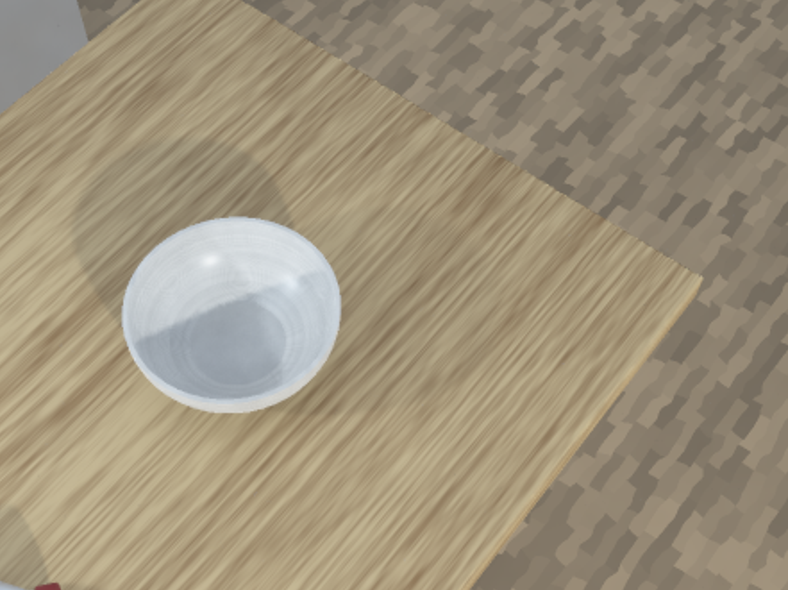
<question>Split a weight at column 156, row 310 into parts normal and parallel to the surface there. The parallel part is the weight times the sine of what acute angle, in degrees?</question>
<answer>48 deg</answer>
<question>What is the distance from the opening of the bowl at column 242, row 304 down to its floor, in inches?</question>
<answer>2.1 inches</answer>
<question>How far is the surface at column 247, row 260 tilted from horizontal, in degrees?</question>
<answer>47 deg</answer>
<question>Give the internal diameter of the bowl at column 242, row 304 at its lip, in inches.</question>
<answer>5.9 inches</answer>
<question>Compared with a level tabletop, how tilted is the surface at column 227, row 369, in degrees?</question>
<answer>0 deg</answer>
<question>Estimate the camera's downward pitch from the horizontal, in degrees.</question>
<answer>58 deg</answer>
